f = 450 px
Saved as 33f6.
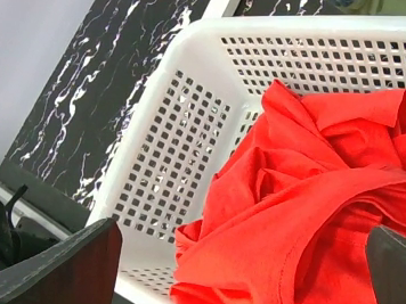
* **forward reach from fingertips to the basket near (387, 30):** 21.6 cm.
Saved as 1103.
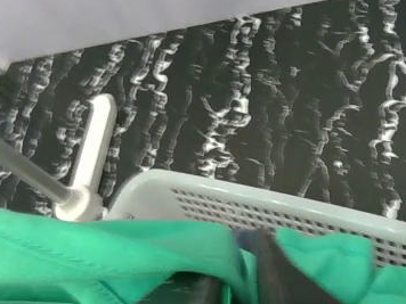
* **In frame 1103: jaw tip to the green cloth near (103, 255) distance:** 4.8 cm.
